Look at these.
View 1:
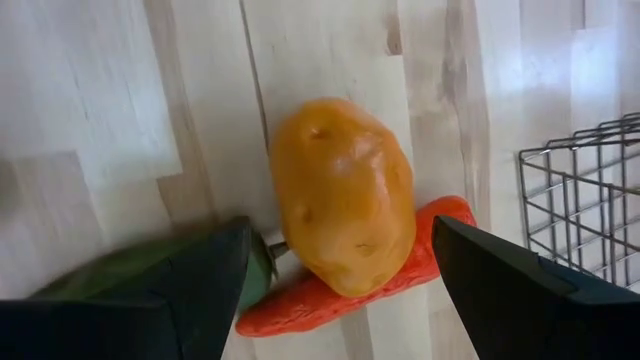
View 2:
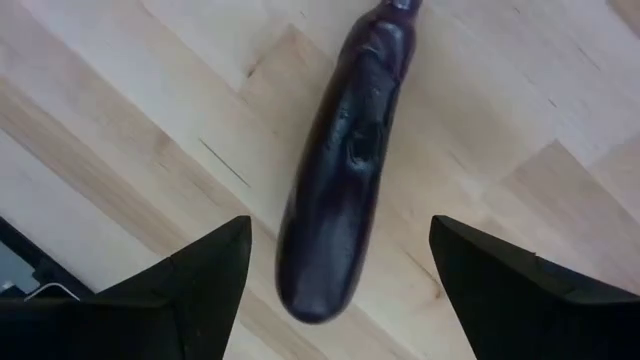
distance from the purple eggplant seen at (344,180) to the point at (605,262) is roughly 5 in
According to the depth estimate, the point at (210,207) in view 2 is 8 in from the camera.
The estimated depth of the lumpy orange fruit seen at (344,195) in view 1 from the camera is 5 in.
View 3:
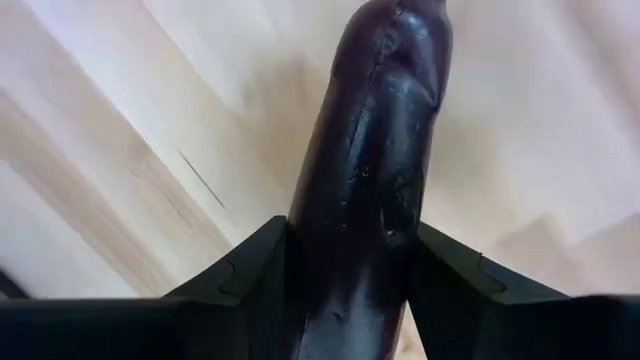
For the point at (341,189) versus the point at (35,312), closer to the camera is the point at (35,312).
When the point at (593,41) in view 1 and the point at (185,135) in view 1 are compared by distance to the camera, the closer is the point at (185,135) in view 1.
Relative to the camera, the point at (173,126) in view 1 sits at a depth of 6 in.
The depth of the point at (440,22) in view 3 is 3 in.
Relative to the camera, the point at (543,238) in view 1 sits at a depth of 9 in.
